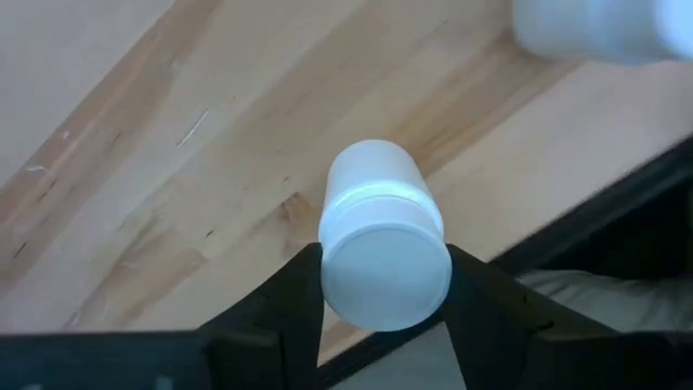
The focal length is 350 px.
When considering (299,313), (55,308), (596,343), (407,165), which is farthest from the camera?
(55,308)

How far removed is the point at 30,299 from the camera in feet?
0.662

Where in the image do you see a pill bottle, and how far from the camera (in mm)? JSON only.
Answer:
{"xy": [381, 249], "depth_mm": 91}

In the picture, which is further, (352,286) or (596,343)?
(352,286)

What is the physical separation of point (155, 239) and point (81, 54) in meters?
0.093

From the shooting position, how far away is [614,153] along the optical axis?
17.2 centimetres

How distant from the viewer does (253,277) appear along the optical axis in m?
0.200

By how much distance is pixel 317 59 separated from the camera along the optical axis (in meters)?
0.150

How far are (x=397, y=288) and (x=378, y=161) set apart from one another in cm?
5.2

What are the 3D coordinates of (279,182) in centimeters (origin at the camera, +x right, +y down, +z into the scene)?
(-3.5, -0.8, 17.5)

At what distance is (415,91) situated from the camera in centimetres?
15.7

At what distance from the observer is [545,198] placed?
0.183 m

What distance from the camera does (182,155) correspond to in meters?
0.167

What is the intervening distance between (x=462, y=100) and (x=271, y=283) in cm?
12.4

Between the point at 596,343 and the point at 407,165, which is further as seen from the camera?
the point at 407,165

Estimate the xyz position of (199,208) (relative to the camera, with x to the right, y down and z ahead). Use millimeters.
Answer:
(-77, 5, 180)

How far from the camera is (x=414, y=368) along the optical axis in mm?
237

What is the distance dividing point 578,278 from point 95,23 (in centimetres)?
62.2
